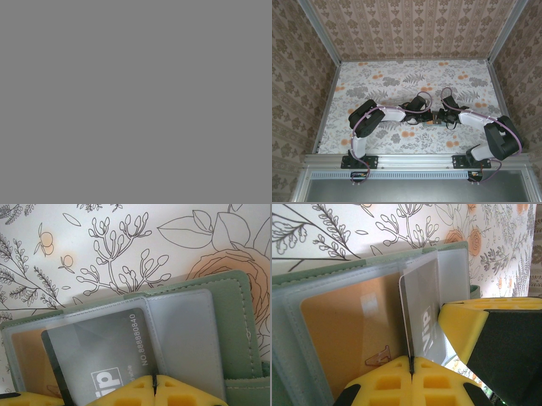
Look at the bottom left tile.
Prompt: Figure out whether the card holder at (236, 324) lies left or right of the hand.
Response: right

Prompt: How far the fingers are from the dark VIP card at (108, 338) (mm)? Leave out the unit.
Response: 33

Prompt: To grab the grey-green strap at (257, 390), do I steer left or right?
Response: right

